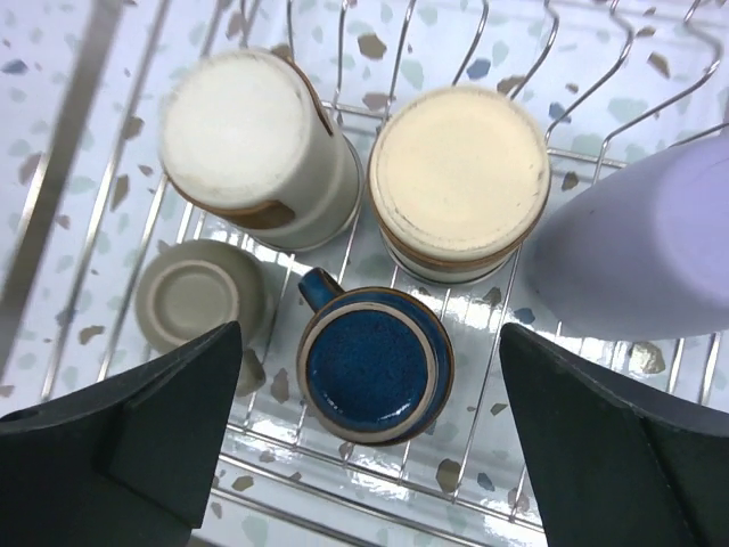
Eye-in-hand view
Q: I'd like the distance from the camera to the spot at pixel (191, 304). Round it. Reply in plain English.
A: Along the camera's viewing axis, the spot at pixel (191, 304) is 20 centimetres out.
Q: Let me know whether the spot at pixel (609, 201) is farther from the camera than 20 centimetres. Write 1 for yes and 0 for no.
A: 0
Q: does the spot at pixel (103, 66) exceed 10 centimetres in distance from the camera
Write 1 for yes and 0 for no.
A: 1
